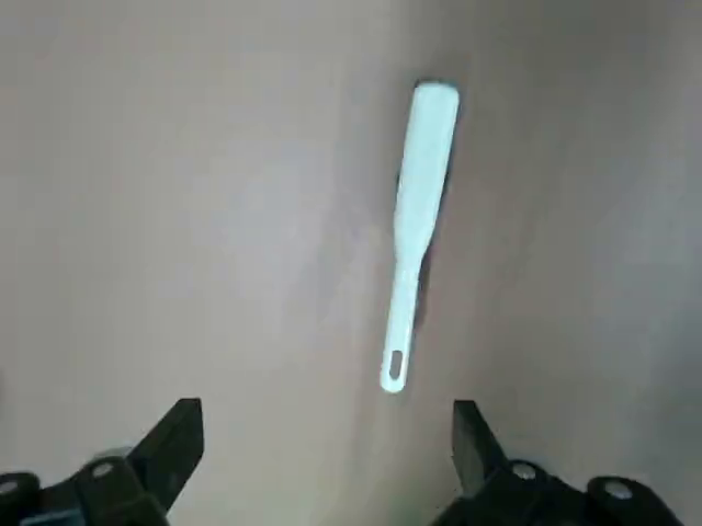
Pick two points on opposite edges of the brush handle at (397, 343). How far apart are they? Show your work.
Actual span: about 12.1 cm
Edges: (391, 391), (409, 265)
Apparent span = sqrt((409 - 391)^2 + (391 - 265)^2) = 127 px
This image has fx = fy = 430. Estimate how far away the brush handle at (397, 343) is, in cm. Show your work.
Distance from the camera = focal length * actual span / apparent span = 430 * 12.1 / 127 = 41.0 cm
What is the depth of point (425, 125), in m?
0.364
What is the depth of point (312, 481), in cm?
55.7
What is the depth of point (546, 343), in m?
0.472
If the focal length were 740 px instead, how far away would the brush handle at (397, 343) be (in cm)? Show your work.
Distance from the camera = focal length * actual span / apparent span = 740 * 12.1 / 127 = 70.5 cm
